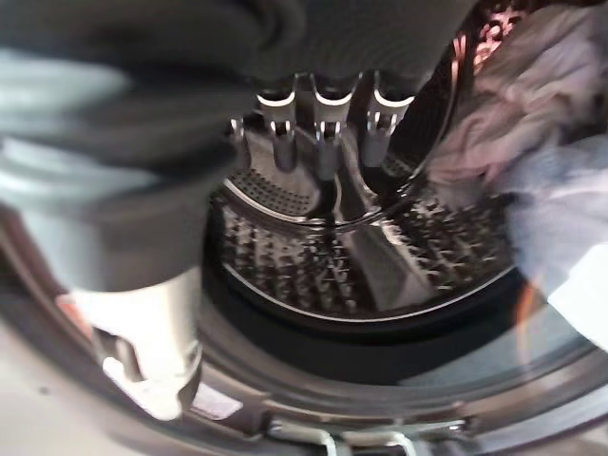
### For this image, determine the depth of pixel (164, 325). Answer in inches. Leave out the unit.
3.0

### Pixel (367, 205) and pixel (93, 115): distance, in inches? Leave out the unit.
25.4

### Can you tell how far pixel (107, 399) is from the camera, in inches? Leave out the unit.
6.4

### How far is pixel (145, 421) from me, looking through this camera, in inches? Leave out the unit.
7.3

